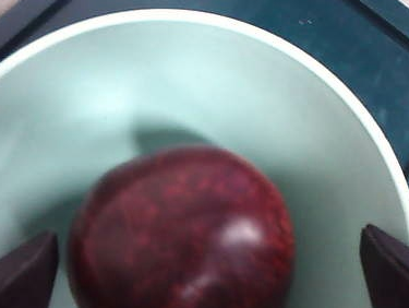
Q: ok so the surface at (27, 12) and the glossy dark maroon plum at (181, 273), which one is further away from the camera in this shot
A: The surface at (27, 12).
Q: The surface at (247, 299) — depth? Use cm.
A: About 11.5 cm.
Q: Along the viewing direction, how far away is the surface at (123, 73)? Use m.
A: About 0.147 m.
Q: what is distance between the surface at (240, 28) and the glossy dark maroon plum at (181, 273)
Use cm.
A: About 6.5 cm.
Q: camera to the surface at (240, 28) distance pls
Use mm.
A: About 132 mm.
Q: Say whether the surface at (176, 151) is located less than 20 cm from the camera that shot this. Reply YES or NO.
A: YES.
